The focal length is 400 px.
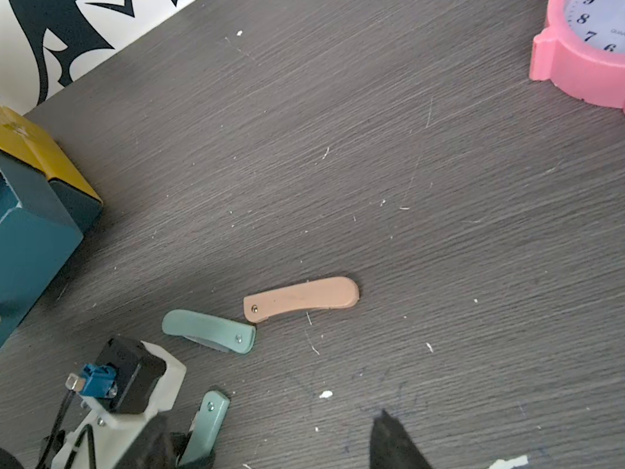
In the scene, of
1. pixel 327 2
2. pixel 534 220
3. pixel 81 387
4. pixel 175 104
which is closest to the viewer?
pixel 81 387

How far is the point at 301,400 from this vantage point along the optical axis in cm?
30.7

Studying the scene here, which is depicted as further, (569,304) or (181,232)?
(181,232)

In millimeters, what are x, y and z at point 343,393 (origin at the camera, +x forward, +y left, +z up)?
(297, -21, -106)

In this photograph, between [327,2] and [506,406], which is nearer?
[506,406]

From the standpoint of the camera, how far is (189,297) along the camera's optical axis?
0.38 metres

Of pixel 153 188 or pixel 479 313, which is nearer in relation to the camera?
pixel 479 313

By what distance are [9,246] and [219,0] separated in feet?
1.23

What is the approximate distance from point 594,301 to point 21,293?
42.7 cm

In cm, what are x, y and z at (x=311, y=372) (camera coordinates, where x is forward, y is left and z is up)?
(31.1, 0.3, -9.8)

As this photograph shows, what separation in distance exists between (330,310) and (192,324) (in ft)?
0.42

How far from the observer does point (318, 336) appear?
31.5cm

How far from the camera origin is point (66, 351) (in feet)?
1.39

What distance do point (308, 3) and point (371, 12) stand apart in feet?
0.27

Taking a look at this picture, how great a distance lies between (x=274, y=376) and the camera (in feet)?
1.05

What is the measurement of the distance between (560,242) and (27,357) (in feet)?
1.77

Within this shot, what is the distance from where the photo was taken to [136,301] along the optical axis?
403 millimetres

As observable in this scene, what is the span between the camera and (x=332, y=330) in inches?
12.31

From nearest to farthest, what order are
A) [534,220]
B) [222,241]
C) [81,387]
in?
[81,387] → [534,220] → [222,241]

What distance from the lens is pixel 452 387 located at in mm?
271

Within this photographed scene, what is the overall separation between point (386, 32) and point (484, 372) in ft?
0.93

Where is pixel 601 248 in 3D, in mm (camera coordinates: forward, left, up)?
(260, -176, -7)

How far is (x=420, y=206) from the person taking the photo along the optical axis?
0.31 metres
